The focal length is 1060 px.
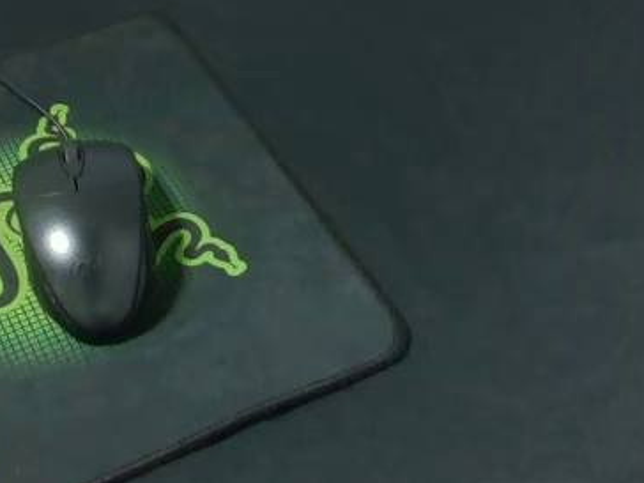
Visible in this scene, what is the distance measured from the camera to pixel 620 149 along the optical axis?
532 mm

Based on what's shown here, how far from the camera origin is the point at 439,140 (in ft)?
1.749

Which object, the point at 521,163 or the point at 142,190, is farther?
the point at 521,163

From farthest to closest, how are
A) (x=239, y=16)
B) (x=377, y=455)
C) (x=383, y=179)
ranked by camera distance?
1. (x=239, y=16)
2. (x=383, y=179)
3. (x=377, y=455)

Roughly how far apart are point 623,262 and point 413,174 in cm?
10.3

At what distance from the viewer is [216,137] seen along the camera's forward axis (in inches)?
20.77

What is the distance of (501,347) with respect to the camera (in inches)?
17.65

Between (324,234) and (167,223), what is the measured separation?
0.072m

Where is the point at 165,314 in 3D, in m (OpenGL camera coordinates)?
(-0.067, -0.031, -0.450)

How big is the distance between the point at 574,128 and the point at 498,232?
0.275ft

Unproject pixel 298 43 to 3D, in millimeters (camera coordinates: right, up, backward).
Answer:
(-13, 108, -585)

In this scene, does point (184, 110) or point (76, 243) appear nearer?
point (76, 243)

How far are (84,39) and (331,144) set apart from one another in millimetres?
157

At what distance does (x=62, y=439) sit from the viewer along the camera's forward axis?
407 mm

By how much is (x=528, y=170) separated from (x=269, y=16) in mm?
177

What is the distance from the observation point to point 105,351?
0.436 m

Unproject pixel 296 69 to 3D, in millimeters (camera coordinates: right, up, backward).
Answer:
(-14, 91, -570)

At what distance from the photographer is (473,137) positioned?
53.6 cm

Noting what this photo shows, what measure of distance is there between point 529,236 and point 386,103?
110mm

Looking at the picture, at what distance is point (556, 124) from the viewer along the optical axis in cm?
54.3

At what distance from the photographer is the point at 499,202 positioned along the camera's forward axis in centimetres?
50.5

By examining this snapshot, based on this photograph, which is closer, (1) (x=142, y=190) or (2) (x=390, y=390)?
(2) (x=390, y=390)

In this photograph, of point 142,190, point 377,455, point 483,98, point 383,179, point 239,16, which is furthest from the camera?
point 239,16
